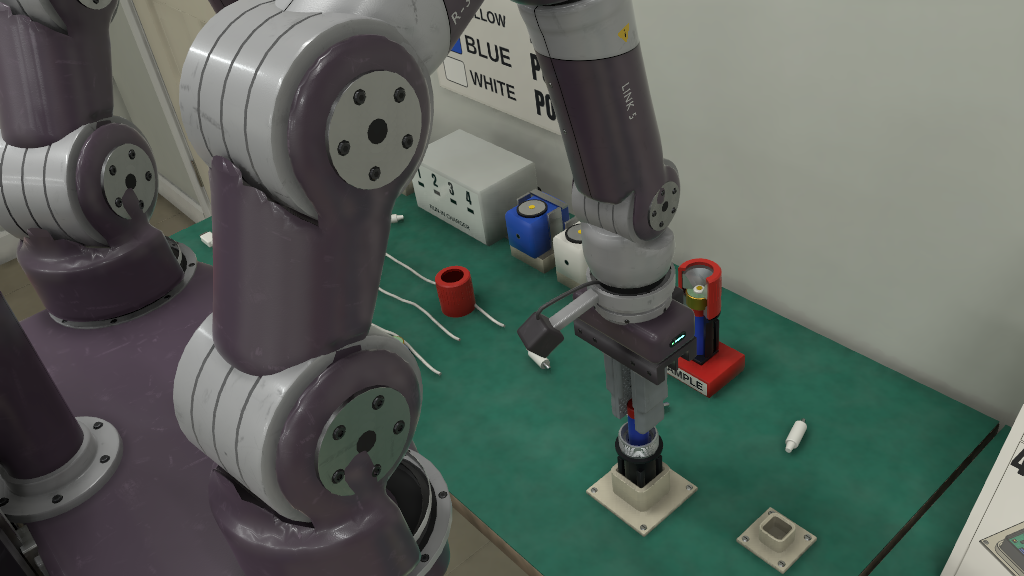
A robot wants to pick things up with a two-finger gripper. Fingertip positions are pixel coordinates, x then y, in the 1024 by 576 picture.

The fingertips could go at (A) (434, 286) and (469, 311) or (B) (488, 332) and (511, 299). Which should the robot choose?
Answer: A

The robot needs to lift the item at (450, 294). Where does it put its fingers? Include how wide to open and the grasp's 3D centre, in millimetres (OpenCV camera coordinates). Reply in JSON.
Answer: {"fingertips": [[429, 313], [489, 286]], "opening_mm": 85, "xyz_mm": [-65, 15, 1116]}

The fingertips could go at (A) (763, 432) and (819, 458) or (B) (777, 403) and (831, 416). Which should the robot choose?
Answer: A

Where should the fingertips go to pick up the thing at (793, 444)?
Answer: [[779, 429], [813, 443]]

